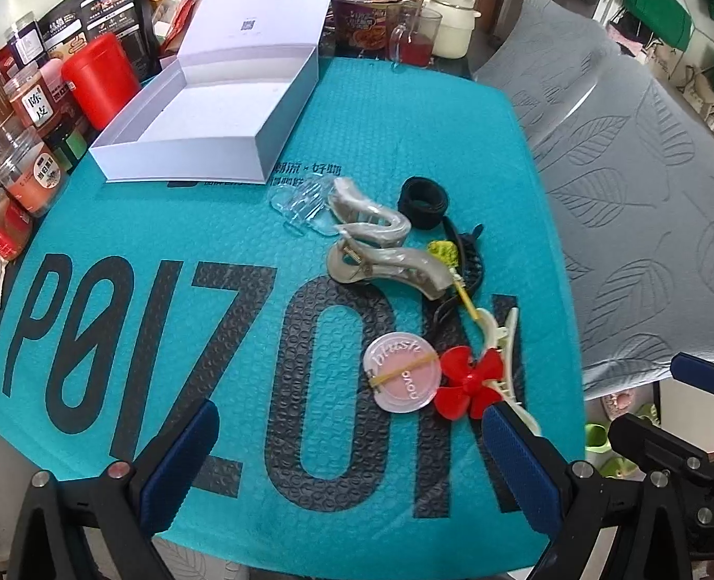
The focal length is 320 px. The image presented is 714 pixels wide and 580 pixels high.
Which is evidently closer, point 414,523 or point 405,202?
point 414,523

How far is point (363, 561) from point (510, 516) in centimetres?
10.7

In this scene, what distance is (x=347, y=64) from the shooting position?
0.398 meters

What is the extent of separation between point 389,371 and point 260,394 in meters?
0.090

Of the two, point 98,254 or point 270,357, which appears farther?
point 98,254

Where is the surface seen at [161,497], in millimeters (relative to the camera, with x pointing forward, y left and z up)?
(59, 51, -53)

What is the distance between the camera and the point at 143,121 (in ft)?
1.051

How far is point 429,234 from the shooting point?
0.272 metres

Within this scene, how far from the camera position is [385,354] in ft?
0.698

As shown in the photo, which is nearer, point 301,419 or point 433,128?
point 301,419

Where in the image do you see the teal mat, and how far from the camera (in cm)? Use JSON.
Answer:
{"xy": [140, 216], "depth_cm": 26.8}

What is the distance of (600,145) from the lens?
327mm

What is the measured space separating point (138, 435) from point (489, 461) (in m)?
0.256

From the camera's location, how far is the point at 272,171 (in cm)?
29.8

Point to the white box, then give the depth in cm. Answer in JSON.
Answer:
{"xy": [181, 122], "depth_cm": 33.6}

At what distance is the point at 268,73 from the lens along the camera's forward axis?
37.3cm

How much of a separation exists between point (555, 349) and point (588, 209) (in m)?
0.251

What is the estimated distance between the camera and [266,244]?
10.18 inches

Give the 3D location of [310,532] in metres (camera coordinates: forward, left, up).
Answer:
(0.160, 0.028, -0.154)
